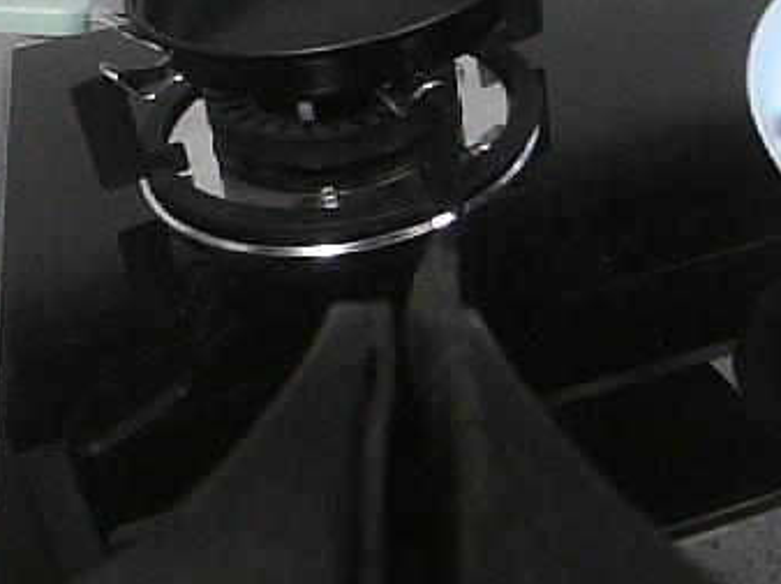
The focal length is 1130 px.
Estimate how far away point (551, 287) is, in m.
0.405
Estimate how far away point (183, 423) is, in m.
0.370
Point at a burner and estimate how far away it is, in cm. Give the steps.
Position in the image: (308, 181)
Opposite edges: (141, 182), (538, 138)
Span in the image = √((538 − 141)² + (182 − 138)²) = 399 px
True span ≈ 16.7 cm
Distance = focal length × true span ÷ span in the image = 1130 × 16.7 ÷ 399 = 47.3 cm
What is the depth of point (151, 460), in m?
0.358
